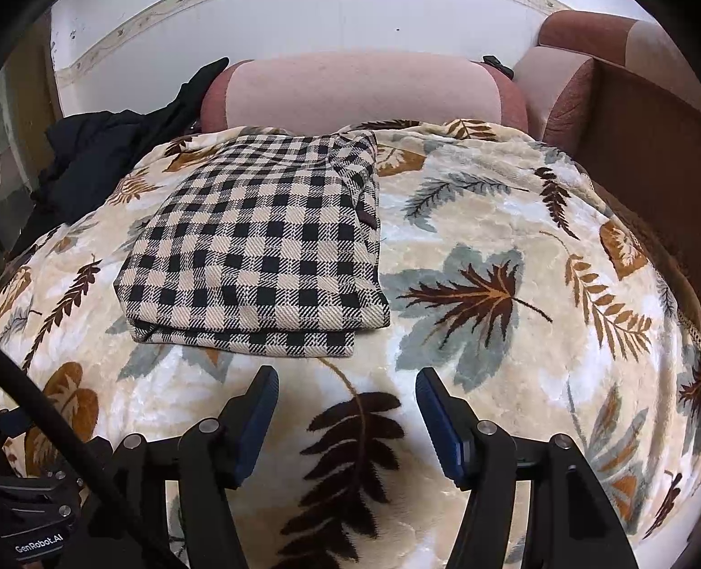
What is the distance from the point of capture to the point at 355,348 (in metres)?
0.201

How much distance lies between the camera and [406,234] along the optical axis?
293mm

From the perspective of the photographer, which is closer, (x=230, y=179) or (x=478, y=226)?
(x=230, y=179)

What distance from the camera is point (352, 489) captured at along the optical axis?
0.132 m

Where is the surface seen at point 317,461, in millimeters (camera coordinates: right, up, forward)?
(-20, -107, 144)

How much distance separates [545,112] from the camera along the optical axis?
1.639ft

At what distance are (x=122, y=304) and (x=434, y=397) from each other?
0.765 feet

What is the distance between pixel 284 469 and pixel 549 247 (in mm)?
356

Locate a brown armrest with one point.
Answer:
[632,136]

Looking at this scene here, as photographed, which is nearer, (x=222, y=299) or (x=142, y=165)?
(x=222, y=299)

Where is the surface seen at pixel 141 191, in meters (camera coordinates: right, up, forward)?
(-0.411, 0.190, 0.417)

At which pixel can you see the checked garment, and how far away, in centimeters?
(260, 253), 20.6 centimeters

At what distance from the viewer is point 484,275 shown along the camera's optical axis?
0.250 meters

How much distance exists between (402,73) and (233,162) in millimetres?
492

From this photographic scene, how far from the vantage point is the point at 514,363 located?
0.181 metres

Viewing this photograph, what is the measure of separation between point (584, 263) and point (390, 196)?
277 millimetres

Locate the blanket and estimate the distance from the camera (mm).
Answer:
(509,240), 287 mm

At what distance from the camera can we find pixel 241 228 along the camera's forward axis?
213 mm

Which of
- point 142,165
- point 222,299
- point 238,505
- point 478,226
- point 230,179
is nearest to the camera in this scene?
point 238,505

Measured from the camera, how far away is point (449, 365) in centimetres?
18.8
